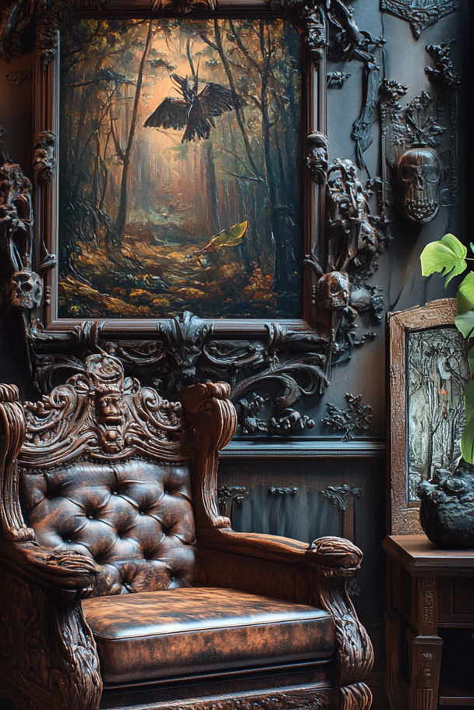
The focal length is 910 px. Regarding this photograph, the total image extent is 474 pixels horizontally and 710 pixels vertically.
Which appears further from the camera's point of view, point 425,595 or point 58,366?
point 58,366

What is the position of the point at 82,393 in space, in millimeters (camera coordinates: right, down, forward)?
(-604, 149, 3519)

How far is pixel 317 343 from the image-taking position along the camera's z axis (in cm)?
395

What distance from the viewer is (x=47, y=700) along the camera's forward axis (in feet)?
9.08

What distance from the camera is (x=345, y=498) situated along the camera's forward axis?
3.92m

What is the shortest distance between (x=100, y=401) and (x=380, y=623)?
1.55 m

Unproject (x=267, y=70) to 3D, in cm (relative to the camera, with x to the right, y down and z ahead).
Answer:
(13, -125, 403)

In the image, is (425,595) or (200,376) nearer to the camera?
(425,595)

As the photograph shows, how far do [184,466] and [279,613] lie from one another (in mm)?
890

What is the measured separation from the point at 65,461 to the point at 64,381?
1.98ft

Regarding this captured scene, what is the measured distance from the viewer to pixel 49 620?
2.74m

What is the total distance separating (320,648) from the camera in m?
3.02

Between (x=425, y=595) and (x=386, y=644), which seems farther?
(x=386, y=644)

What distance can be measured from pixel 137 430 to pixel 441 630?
4.59 feet

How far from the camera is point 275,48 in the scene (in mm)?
4034

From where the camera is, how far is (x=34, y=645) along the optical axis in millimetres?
2852

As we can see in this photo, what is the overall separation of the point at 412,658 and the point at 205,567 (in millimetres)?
848

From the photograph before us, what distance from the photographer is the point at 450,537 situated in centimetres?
334

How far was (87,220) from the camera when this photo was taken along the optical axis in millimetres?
3925

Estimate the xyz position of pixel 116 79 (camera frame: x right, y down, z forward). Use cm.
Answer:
(-53, -120, 397)

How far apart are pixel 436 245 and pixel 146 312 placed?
4.55 ft
